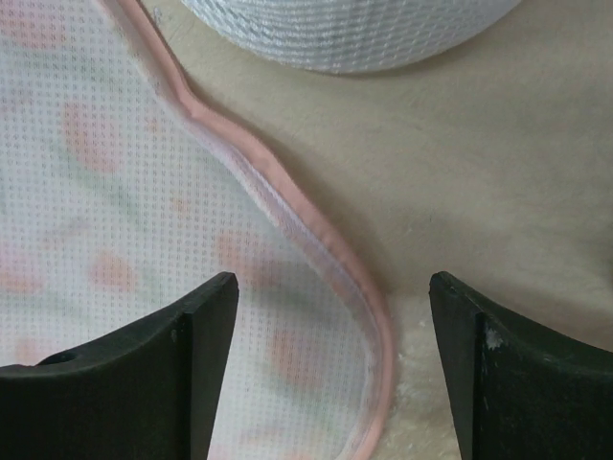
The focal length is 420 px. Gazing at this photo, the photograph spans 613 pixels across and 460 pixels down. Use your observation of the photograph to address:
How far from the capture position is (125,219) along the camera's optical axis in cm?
17.1

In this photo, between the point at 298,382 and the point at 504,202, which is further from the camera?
the point at 298,382

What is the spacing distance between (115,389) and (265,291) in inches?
3.96

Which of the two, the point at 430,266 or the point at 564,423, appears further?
the point at 430,266

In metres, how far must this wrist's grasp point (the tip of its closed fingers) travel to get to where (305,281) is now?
0.020

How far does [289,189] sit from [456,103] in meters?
0.067

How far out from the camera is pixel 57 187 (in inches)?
6.74

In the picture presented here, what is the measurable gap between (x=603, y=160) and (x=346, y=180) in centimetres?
9.4

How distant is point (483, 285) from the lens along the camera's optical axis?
0.158 metres

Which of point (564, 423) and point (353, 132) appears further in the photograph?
point (353, 132)

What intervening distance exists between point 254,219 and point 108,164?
0.199ft

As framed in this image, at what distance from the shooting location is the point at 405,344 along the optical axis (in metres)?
0.167

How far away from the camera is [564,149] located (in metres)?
0.143

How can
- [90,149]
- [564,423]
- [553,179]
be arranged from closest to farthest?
[564,423] < [553,179] < [90,149]

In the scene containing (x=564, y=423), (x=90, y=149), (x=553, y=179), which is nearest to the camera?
(x=564, y=423)

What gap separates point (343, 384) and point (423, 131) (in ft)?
0.355

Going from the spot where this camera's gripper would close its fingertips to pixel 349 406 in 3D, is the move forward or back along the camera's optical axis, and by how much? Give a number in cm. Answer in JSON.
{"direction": "forward", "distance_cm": 2.7}

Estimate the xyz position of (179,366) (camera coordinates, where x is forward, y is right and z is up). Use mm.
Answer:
(97, -29, -32)

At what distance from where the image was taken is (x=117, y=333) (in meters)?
0.093

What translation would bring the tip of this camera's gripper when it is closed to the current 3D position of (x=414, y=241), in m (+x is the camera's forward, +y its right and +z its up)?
(0.009, 0.032, 0.013)

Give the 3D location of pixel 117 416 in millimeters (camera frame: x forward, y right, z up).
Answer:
(71, -32, -31)

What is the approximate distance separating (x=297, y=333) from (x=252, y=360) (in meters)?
0.024

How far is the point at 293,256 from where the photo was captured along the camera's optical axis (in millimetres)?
164

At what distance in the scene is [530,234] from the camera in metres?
0.151

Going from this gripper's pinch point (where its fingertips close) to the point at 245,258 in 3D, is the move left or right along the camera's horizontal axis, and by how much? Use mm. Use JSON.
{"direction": "left", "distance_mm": 34}

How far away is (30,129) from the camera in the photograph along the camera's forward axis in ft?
0.549

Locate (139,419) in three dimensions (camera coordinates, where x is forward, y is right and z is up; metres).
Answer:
(0.078, -0.031, -0.035)
